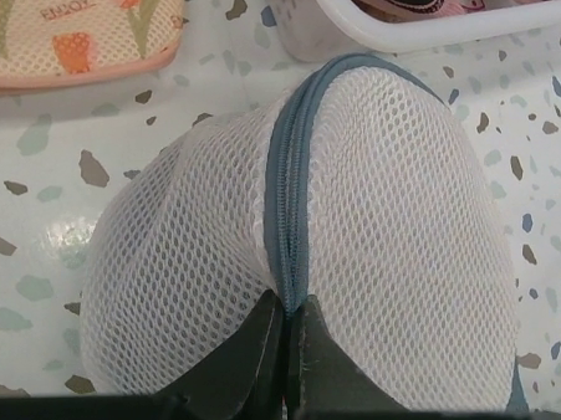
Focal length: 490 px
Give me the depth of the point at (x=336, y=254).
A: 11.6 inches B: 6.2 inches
B: 6.2 inches
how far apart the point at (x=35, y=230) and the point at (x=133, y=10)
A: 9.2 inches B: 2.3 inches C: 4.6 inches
C: 4.6 inches
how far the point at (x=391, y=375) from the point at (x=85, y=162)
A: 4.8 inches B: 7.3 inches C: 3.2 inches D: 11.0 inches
B: 7.3 inches
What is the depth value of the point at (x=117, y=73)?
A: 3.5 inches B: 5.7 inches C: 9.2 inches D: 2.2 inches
C: 9.2 inches
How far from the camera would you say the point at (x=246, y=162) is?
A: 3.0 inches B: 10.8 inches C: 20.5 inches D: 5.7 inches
D: 5.7 inches
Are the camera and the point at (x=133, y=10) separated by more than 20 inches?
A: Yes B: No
B: No
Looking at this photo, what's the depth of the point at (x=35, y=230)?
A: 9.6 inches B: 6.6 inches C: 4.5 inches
A: 9.6 inches
